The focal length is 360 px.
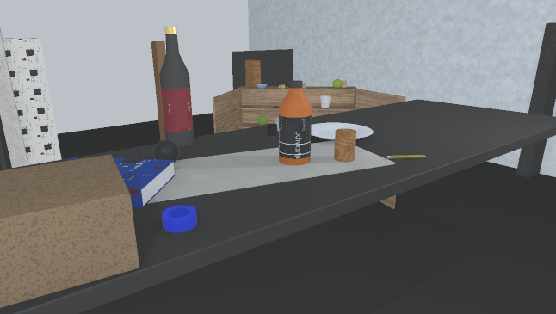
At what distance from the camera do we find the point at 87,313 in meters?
1.468

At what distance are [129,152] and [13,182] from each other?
45.3cm

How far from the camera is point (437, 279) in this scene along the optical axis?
176.2cm

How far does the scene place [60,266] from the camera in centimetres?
37.3

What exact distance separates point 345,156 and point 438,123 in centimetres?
52.3

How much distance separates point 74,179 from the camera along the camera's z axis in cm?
43.1

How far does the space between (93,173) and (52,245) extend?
0.378 feet

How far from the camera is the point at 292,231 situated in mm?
559

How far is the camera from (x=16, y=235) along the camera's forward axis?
34.2 cm

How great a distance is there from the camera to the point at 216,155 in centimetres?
84.9

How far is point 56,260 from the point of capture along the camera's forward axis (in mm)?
369

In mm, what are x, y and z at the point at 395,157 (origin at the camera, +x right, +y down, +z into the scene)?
(258, 1, 819)

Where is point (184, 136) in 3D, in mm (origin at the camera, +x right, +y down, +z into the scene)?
(-245, -54, 914)

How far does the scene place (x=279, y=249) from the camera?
1.971 m

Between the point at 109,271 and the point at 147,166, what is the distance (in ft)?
0.968

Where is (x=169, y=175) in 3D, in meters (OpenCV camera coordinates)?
(-0.215, 0.037, 0.687)
